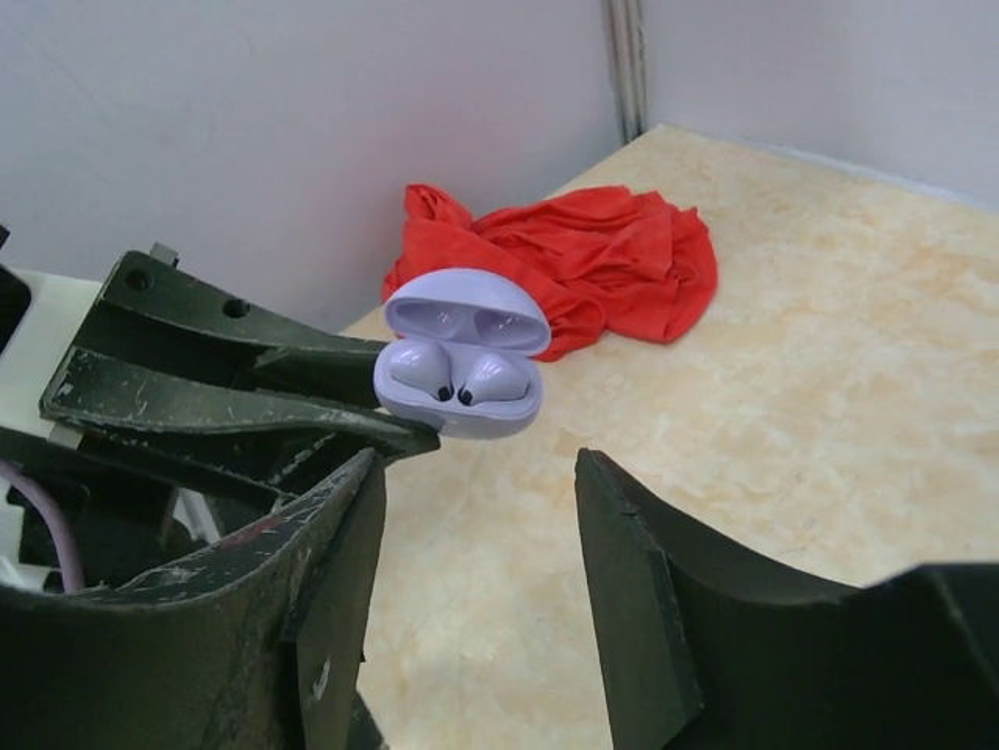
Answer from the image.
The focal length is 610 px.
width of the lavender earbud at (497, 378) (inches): 0.6
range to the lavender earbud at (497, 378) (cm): 16.8
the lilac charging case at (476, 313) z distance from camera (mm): 171
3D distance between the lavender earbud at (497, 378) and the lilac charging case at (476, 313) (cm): 1.9
